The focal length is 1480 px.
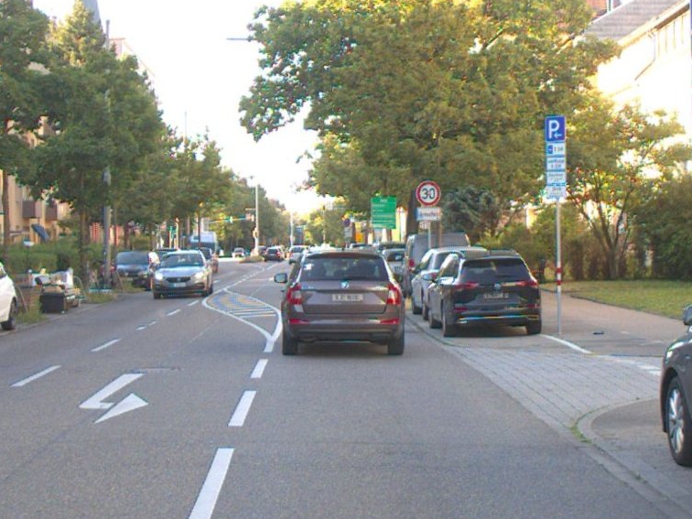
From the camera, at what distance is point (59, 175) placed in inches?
1795

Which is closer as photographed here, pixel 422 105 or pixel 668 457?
pixel 668 457

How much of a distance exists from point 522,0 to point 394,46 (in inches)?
397

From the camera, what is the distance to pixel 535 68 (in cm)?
4247

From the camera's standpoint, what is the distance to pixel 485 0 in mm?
43584

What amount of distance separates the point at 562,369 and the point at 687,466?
298 inches

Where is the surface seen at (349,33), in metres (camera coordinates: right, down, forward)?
(0.08, -6.14, 42.02)

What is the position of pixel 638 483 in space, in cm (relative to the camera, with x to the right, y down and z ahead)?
(194, 142, 983)

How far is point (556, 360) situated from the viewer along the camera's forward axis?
1993cm

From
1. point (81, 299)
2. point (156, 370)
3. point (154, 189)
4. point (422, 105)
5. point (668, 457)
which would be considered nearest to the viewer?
point (668, 457)

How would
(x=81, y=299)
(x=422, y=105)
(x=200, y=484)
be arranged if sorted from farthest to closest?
(x=81, y=299) → (x=422, y=105) → (x=200, y=484)

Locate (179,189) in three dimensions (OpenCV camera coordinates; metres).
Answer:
(-7.55, -3.06, 67.16)

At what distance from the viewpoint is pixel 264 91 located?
152 ft

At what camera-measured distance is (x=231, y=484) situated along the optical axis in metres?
9.68

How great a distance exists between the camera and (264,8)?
45.8 m

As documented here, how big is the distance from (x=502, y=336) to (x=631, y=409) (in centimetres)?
1216

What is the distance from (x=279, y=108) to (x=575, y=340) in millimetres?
23142

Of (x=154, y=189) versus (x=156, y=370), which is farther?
(x=154, y=189)

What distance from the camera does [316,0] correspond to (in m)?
43.4

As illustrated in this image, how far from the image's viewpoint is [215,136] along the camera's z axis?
79089 mm

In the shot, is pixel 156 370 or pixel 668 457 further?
pixel 156 370

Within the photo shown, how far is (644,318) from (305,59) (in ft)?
69.3

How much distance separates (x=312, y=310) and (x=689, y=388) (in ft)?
32.3
